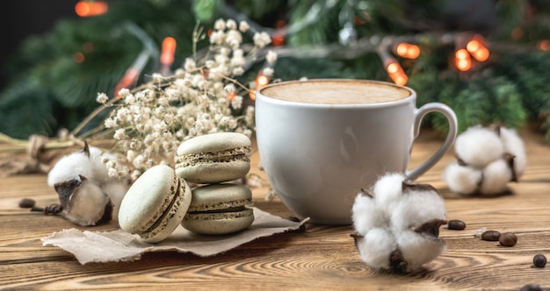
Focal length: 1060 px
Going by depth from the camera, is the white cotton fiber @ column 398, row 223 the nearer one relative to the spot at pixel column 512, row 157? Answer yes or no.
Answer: Yes
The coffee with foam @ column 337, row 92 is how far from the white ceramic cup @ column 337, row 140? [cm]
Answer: 4.8 centimetres
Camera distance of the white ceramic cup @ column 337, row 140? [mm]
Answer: 602 millimetres
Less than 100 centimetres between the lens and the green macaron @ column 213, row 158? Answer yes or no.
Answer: Yes
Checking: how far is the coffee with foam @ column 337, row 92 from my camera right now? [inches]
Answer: 25.2 inches
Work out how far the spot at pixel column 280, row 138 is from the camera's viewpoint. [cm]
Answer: 61.8 centimetres
